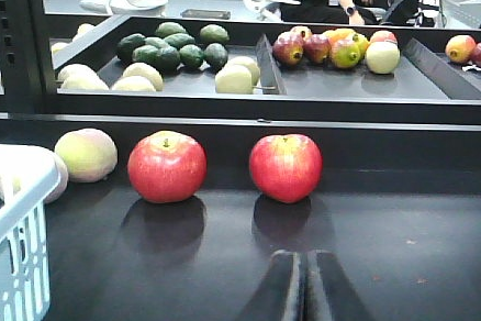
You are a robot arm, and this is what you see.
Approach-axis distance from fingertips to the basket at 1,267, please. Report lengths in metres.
0.251m
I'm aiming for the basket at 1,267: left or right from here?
left
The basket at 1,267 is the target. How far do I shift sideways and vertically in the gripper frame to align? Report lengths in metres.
0.220m to the left, 0.151m down
